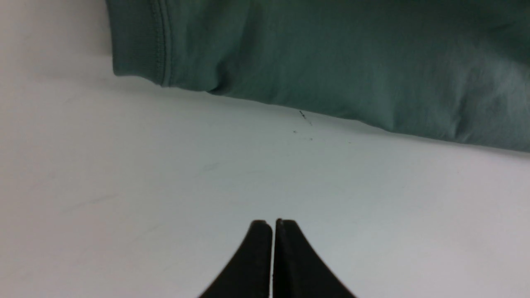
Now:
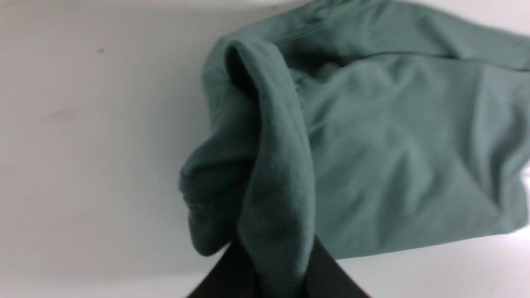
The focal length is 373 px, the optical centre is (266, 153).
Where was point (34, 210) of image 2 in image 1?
out of view
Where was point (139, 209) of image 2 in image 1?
[26, 251]
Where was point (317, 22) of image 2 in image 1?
out of view
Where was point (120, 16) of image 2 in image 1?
out of view
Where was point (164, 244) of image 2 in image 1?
[78, 283]
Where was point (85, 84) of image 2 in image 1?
out of view
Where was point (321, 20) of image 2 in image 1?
out of view
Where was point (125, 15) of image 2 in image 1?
out of view
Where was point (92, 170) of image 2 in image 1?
out of view
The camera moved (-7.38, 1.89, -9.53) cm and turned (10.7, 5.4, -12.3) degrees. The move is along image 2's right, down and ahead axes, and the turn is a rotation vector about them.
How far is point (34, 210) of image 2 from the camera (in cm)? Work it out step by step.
Same point in image 1: out of view, so can't triangulate
Estimated depth ≈ 25.7 cm
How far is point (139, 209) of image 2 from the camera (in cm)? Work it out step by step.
Same point in image 1: (26, 251)
Lens distortion: small
Corrected for the turn = (26, 251) rotated by (-10.7, -5.4, 12.3) degrees = (-70, 274)
Parallax in x = -70 - 139 = -209 px
Pixels from centre = -70 - 266 = -336 px
Depth = (focal length * move right - pixels from centre * move ahead) / parallax = (373 * (-7.38) - (-336) * (-9.53)) / (-209) = (-2752.74 - 3202.08) / (-209) = -5954.82 / (-209) = 28.5 cm
